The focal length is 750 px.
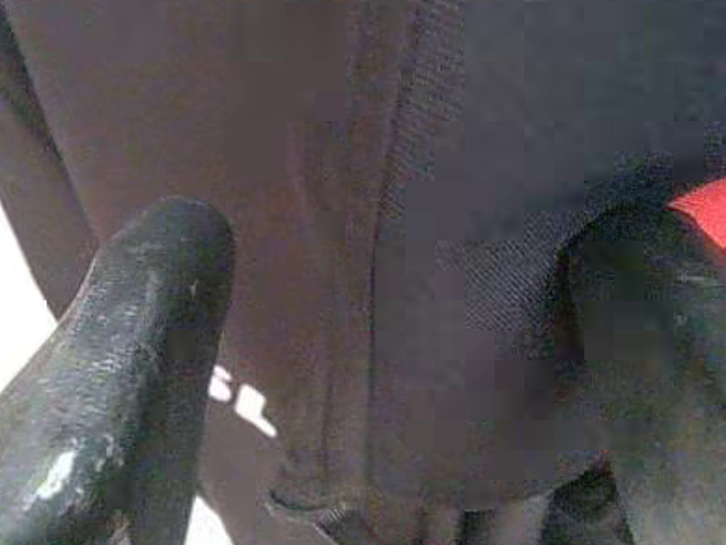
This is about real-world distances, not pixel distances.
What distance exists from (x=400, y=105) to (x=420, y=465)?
0.219ft

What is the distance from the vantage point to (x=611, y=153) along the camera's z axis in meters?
0.09

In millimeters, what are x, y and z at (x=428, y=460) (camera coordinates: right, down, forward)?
(11, 31, 126)

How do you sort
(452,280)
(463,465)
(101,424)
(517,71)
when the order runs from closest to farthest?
(101,424), (517,71), (452,280), (463,465)

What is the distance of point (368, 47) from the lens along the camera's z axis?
0.09 meters

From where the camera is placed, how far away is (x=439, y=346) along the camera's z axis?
10.9 cm

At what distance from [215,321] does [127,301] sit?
0.02 metres

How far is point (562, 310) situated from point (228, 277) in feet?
0.14

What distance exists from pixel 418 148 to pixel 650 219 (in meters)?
0.03

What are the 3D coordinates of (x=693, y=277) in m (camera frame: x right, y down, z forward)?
(0.033, 0.000, 0.076)

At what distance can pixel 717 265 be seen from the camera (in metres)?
0.08

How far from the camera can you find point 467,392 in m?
0.11

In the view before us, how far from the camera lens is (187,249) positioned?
0.08 meters

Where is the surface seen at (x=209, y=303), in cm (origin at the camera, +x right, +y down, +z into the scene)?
(-1.7, 0.3, 8.3)

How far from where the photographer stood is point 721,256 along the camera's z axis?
0.254ft

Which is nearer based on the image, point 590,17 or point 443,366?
point 590,17

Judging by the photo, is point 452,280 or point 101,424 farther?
point 452,280

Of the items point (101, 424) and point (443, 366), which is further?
point (443, 366)

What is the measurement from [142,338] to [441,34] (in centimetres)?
4.4

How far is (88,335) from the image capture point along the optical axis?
0.216ft

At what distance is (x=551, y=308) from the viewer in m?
0.10

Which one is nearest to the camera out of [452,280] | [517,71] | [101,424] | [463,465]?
[101,424]
